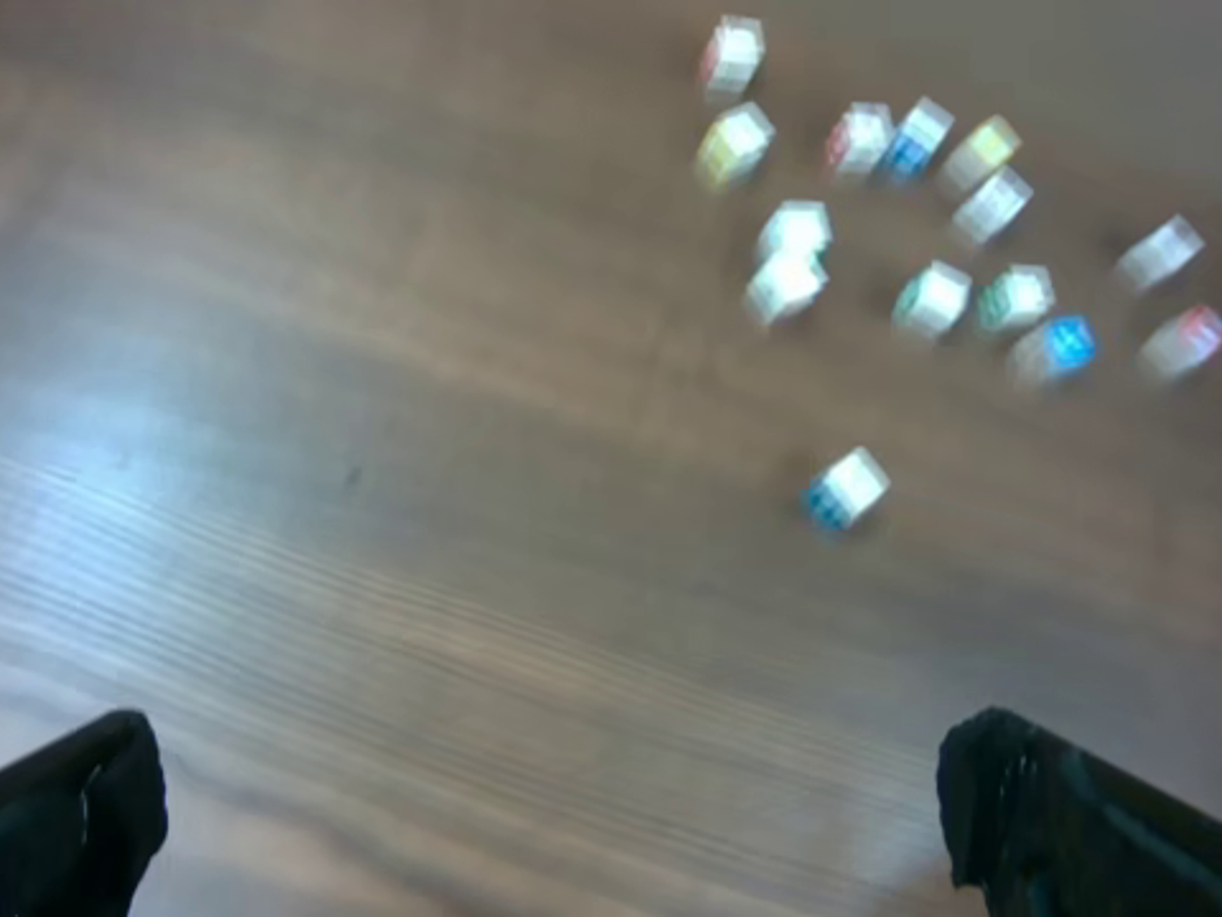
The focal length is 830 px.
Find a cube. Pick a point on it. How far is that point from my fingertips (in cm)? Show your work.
Where the fingertips would meet: pixel (558, 753), depth ≈ 9.5 cm
Cube: pixel (930, 306), depth ≈ 54.3 cm
Forward = object depth - fingertip depth = 54.3 - 9.5 = 44.8 cm
Right of the fingertips ≈ 24.1 cm
Down from the fingertips ≈ -13.5 cm
Distance = √(forward² + right² + down²) = √(44.8² + 24.1² + (-13.5)²) = 52.6 cm
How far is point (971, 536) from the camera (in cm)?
52.2
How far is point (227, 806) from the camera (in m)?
0.39
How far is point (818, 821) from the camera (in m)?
0.44
